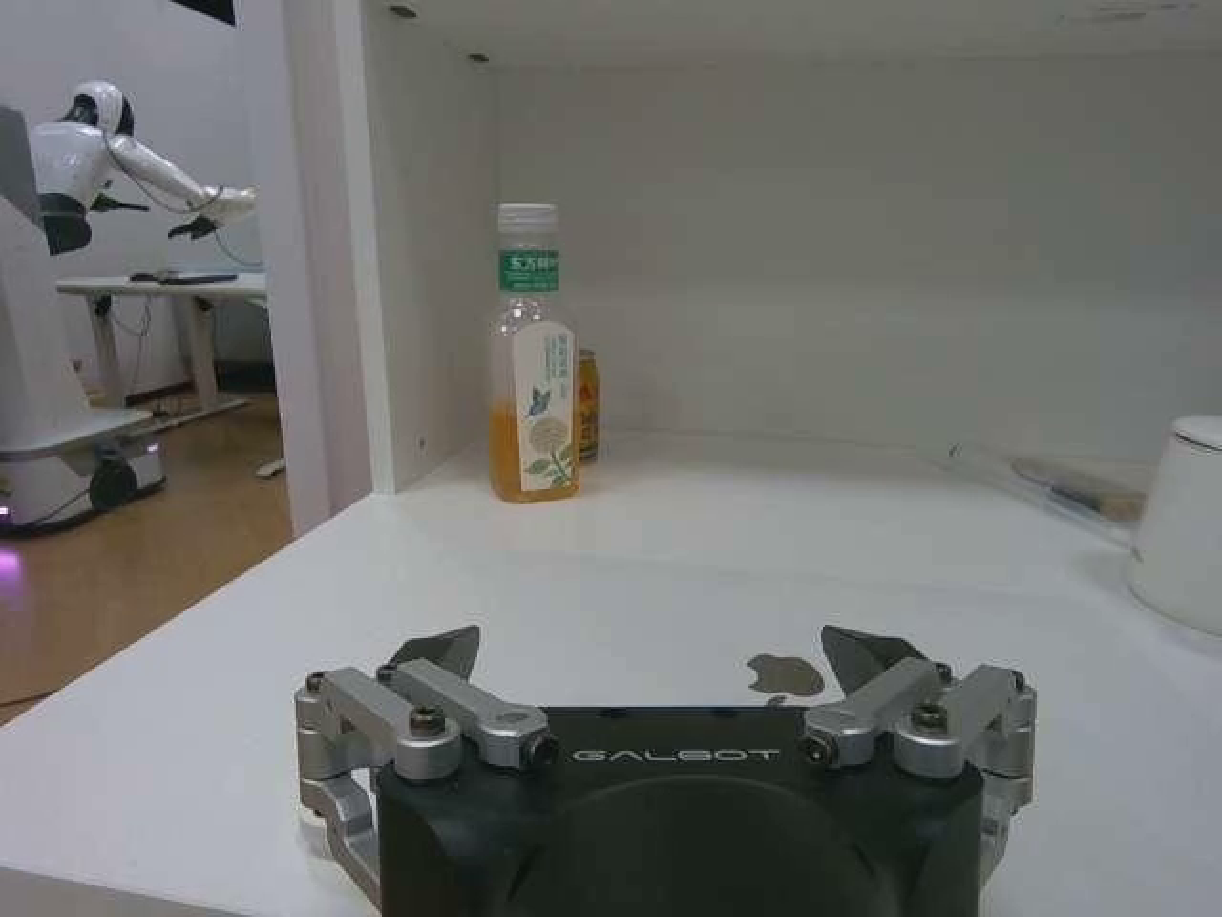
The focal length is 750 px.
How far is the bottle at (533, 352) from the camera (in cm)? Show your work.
Real size: about 20.1 cm
Edge pixels: (533, 205), (533, 501)
Size in pixels = 501 - 205 = 296 px
Depth = focal length * real size / size in pixels = 750 * 20.1 / 296 = 50.9 cm
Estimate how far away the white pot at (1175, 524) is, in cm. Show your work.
Real size: about 9.9 cm
Edge pixels: (1175, 425), (1175, 618)
Size in pixels = 618 - 425 = 193 px
Depth = focal length * real size / size in pixels = 750 * 9.9 / 193 = 38.5 cm
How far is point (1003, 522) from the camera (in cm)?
52.1
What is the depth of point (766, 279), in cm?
68.3
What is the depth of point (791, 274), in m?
0.678
